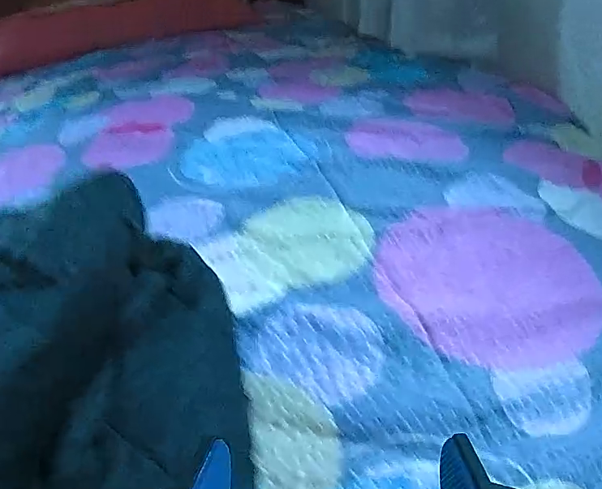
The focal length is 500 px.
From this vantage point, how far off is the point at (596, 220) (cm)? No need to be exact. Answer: about 38 cm
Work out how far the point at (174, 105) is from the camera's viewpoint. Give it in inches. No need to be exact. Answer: about 27 in
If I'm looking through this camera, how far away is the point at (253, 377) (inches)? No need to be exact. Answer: about 10 in
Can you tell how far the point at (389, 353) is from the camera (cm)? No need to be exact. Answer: about 27 cm
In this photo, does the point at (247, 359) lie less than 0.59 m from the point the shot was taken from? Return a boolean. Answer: true
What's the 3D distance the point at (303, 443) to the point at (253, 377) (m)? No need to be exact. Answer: about 0.05 m
